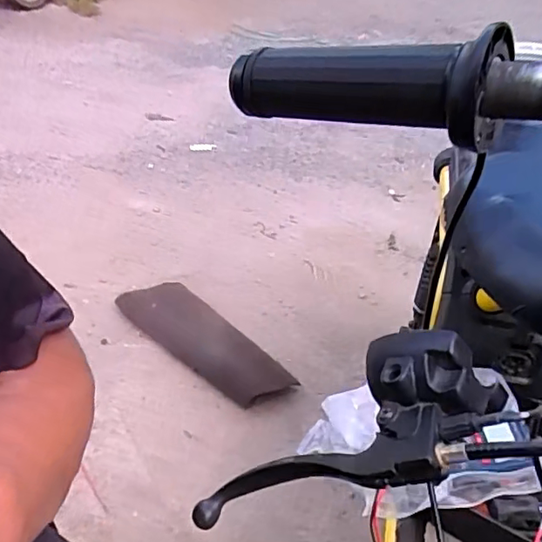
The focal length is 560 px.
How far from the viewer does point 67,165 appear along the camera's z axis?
2.082m

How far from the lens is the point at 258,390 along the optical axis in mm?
1286

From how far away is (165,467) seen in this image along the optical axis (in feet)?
3.759

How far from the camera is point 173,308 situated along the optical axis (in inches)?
56.72

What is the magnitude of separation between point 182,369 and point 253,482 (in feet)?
3.505

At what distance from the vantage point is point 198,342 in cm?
136.9

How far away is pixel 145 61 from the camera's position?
8.748ft

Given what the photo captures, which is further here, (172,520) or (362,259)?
(362,259)

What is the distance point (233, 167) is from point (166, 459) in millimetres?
1212

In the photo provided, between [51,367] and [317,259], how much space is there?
146.8 centimetres

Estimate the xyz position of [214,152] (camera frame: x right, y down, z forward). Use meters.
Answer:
(-0.219, -0.460, 2.177)

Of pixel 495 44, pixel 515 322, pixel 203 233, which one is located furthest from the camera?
pixel 203 233

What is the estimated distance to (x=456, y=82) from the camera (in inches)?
8.84

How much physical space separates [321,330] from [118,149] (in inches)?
46.11

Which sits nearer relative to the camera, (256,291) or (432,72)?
(432,72)

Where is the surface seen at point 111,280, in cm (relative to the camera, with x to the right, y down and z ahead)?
(-45.8, 2.6, 161.2)

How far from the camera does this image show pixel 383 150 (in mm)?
2311

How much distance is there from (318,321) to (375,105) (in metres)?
1.319

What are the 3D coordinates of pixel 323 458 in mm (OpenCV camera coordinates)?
(28, 99, 294)

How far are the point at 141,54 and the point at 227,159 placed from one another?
940mm

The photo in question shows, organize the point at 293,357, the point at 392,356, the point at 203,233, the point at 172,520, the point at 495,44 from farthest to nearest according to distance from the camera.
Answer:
1. the point at 203,233
2. the point at 293,357
3. the point at 172,520
4. the point at 392,356
5. the point at 495,44

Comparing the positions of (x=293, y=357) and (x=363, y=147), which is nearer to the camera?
(x=293, y=357)

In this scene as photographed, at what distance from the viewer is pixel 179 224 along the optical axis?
6.017 feet
